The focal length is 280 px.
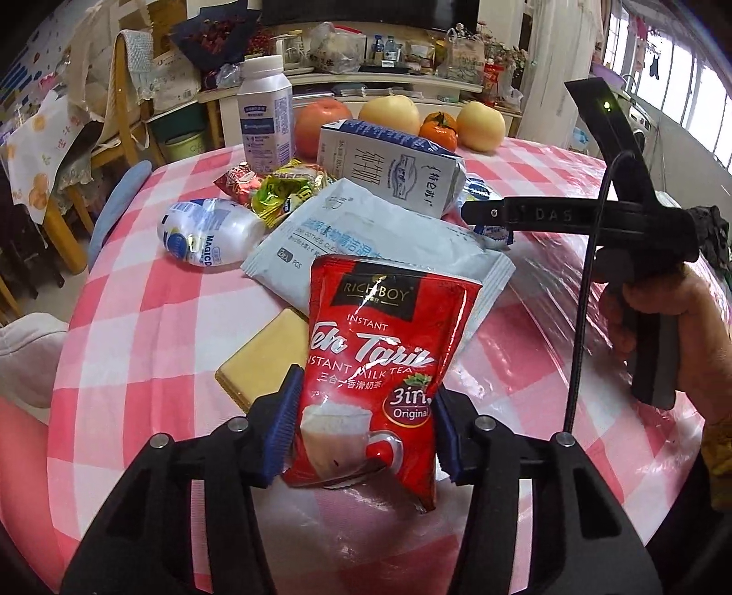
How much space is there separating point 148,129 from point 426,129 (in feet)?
4.70

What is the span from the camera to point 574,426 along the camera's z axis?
0.390ft

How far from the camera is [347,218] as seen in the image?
0.16 meters

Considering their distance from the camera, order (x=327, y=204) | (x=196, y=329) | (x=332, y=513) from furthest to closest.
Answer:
1. (x=327, y=204)
2. (x=196, y=329)
3. (x=332, y=513)

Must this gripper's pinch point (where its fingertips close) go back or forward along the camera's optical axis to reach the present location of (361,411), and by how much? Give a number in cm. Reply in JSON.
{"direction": "back", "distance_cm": 3.8}

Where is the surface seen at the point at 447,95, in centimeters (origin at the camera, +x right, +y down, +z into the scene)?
(46.6, -110.7, 118.2)

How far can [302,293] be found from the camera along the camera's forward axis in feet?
0.50

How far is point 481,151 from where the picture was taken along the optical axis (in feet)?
1.18

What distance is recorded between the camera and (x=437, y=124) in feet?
0.99

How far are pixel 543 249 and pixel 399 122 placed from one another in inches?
8.24

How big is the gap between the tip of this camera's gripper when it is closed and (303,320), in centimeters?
4.3

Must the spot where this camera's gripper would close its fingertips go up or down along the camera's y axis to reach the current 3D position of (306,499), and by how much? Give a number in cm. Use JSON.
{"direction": "down", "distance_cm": 5.5}

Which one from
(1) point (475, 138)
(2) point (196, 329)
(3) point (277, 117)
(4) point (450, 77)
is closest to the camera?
(2) point (196, 329)

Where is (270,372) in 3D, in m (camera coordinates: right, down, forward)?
(-0.045, 0.036, 0.130)

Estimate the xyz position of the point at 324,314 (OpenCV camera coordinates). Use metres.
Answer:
(-0.015, 0.006, 0.113)

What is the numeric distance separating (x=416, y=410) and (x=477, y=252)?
89 millimetres

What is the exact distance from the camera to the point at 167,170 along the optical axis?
0.31 metres

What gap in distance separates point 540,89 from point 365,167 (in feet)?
5.95

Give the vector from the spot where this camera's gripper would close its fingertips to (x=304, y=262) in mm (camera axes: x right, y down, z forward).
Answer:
(-33, -56, 29)

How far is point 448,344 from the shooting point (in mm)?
99

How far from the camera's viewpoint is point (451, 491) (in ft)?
0.34

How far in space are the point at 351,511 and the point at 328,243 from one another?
0.14m

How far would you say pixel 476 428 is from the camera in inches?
2.88

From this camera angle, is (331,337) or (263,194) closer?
(331,337)

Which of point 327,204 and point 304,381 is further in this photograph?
point 327,204

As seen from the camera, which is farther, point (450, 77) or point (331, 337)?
point (450, 77)

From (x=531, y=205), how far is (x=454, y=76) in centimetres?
155.7
